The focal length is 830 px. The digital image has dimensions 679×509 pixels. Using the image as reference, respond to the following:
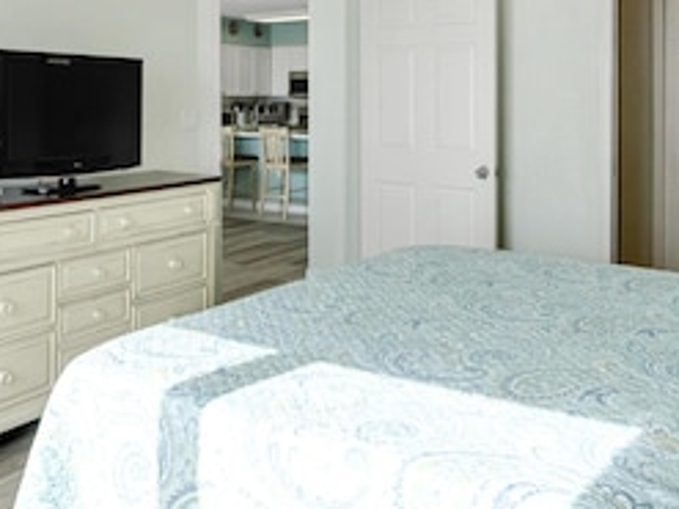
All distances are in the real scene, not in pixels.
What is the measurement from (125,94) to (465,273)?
6.04 feet

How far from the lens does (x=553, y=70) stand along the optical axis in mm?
4347

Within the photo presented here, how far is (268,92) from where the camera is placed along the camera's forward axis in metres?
9.90

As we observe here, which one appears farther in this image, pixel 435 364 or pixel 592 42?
pixel 592 42

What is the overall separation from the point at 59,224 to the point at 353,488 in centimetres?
205

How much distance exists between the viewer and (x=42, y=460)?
1.86 metres

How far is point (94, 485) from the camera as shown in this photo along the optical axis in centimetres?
180

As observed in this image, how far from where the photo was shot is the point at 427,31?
14.8 ft

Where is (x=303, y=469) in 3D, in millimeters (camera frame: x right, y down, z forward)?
(-69, 367, 1532)

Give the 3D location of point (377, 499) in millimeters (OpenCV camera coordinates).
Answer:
(57, 395, 1462)

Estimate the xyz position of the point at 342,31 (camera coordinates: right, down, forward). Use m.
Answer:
(0.01, -1.41, 5.07)

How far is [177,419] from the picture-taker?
1.66 meters

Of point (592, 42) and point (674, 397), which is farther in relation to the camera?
point (592, 42)

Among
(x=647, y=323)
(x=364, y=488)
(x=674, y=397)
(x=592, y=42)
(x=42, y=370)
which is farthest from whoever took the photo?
(x=592, y=42)

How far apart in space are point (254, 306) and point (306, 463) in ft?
2.77

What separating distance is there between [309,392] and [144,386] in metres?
0.35

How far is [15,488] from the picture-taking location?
9.40 ft

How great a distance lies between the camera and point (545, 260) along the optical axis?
308 centimetres

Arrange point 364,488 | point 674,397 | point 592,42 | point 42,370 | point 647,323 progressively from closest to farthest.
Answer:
point 364,488
point 674,397
point 647,323
point 42,370
point 592,42

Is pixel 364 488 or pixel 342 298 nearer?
pixel 364 488

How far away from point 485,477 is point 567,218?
10.6 feet

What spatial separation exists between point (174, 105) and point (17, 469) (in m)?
2.16

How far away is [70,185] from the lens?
3.35 meters
